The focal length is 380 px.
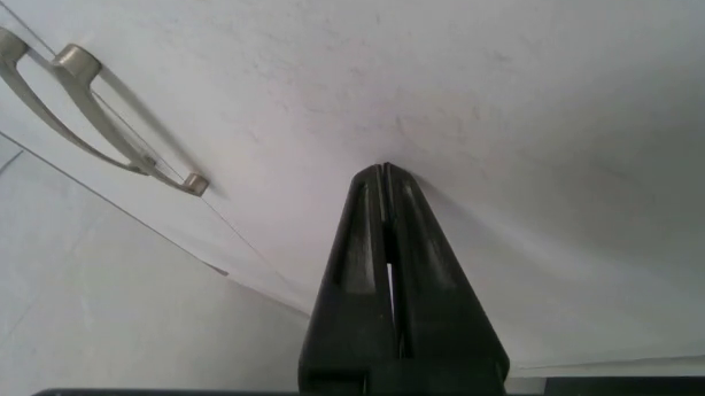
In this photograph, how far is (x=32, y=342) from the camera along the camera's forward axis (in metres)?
0.91

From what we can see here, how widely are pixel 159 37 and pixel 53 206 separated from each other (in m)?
1.18

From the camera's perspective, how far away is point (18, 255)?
101.1 centimetres

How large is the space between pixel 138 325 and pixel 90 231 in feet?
1.04

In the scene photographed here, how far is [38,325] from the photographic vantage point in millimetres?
923

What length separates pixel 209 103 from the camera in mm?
204

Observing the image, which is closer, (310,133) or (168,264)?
(310,133)

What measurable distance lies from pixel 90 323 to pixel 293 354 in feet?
1.70

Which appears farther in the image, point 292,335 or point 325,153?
point 292,335

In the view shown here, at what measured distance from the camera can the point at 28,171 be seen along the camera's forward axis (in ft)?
3.73

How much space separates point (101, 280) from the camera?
3.093 ft

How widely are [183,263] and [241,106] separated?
2.791 feet

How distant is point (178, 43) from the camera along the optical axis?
0.17 metres

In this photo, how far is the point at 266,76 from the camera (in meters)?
0.16

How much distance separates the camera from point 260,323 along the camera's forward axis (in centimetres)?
84.3

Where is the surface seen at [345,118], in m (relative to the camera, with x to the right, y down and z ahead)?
(-0.003, -0.035, 0.164)

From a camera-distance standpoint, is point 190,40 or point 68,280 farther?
point 68,280

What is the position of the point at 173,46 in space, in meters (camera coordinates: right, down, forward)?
(-0.083, -0.071, 0.174)

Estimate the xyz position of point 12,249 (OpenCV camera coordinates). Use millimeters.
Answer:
(-931, 142, 1023)

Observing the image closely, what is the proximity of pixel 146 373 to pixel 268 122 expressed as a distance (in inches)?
35.08

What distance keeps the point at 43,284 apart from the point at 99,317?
0.664 ft
